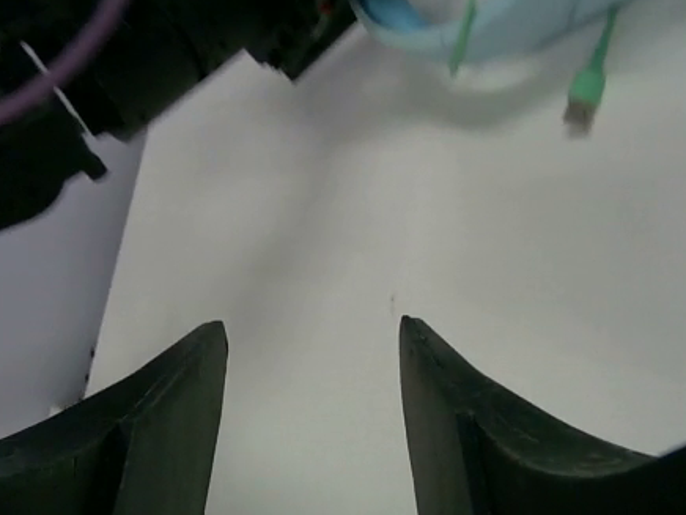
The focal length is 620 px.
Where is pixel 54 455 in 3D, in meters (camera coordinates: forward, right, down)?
(0.072, -0.034, 0.023)

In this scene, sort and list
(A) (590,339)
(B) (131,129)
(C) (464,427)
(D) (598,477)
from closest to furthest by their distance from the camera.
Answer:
(D) (598,477) → (C) (464,427) → (A) (590,339) → (B) (131,129)

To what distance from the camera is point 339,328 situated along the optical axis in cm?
41.1

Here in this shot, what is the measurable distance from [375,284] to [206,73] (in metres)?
0.163

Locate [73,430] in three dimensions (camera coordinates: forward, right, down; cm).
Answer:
(8.3, -3.6, 2.3)

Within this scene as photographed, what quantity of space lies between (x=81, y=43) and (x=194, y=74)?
6.0 cm

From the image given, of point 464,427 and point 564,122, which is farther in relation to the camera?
point 564,122

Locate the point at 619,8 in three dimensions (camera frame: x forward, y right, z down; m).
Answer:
(0.311, 0.139, -0.125)

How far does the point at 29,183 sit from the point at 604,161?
10.72 inches

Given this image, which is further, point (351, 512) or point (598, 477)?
point (351, 512)

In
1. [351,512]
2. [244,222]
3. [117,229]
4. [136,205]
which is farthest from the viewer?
[117,229]

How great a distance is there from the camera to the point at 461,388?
100 millimetres

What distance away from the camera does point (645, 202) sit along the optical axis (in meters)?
0.281

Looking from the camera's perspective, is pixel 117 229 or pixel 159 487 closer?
pixel 159 487

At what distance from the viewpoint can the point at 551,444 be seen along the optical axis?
7.6 cm

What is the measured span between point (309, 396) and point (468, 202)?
168 millimetres

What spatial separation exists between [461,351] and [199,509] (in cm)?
23.6

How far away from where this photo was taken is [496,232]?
1.104 feet

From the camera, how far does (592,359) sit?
0.930ft

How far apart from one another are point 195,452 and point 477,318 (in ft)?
0.788

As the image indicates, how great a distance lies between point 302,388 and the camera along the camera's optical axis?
0.424 meters

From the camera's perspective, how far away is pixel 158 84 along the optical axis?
0.301 meters

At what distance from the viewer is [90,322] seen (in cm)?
75.3
